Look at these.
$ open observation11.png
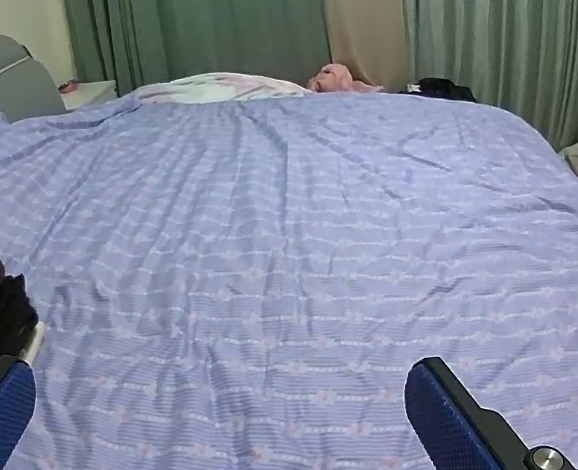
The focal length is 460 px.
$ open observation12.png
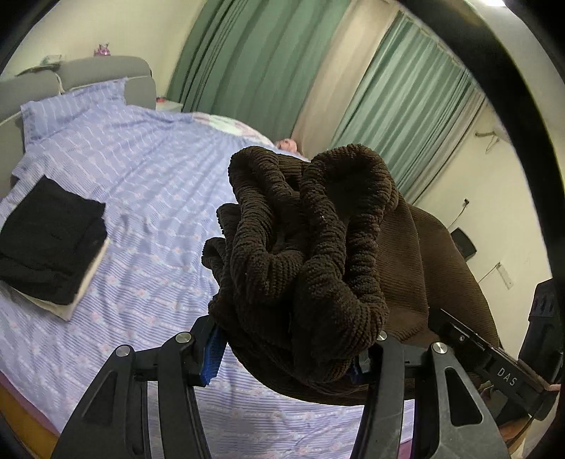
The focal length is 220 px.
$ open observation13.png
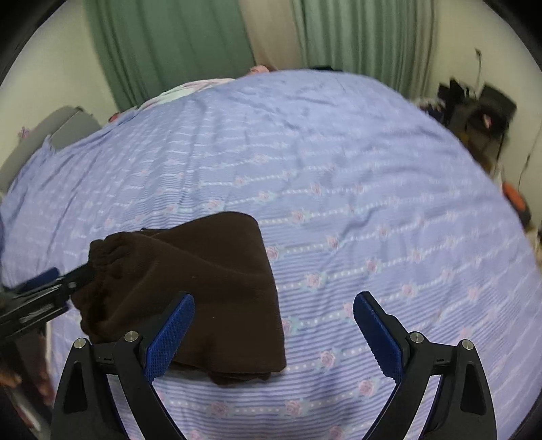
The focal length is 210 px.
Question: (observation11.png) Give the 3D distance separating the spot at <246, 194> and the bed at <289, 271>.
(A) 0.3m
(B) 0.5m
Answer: A

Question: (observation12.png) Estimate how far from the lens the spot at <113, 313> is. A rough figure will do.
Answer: 0.3m

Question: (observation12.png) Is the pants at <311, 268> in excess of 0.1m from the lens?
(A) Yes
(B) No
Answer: B

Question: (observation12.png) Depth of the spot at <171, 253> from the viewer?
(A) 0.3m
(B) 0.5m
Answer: B

